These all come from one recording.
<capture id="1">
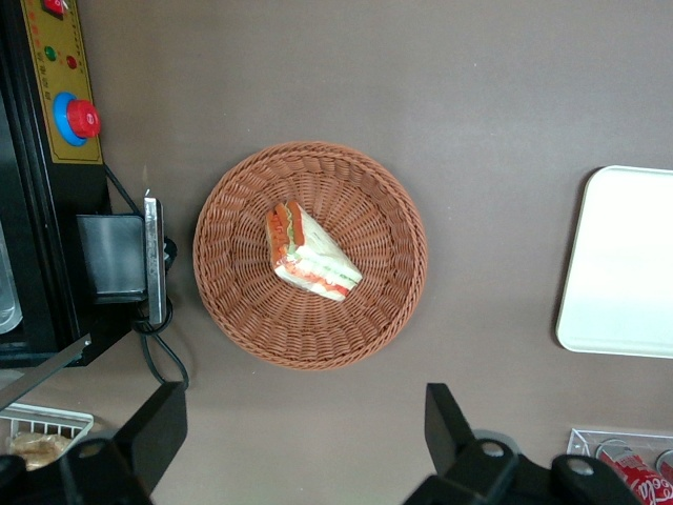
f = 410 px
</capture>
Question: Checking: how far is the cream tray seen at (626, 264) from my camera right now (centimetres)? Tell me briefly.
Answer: 57.2 cm from the camera.

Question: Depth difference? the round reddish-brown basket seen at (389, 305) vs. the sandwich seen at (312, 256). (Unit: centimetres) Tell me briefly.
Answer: 10.3 cm, approximately.

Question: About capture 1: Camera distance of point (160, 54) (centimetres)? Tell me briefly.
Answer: It's about 51.1 cm away.

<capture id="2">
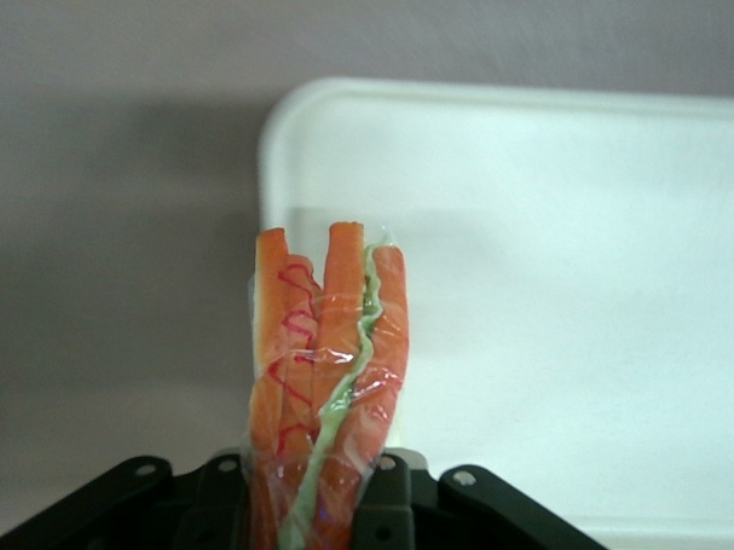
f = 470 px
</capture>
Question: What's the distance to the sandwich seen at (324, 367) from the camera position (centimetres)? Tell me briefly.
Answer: Roughly 12.3 cm.

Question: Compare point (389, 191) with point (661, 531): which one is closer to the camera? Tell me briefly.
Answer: Pretty sure it's point (389, 191).

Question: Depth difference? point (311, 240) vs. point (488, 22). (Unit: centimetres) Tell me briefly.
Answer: Point (311, 240) is farther by 3.3 cm.

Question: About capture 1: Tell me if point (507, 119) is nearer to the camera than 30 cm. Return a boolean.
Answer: False

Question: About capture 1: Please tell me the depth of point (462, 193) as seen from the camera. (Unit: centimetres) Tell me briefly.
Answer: Looks like 55.1 cm.

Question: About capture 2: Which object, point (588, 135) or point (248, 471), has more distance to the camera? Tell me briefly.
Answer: My answer is point (588, 135).

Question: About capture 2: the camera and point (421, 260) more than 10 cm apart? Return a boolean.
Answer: True

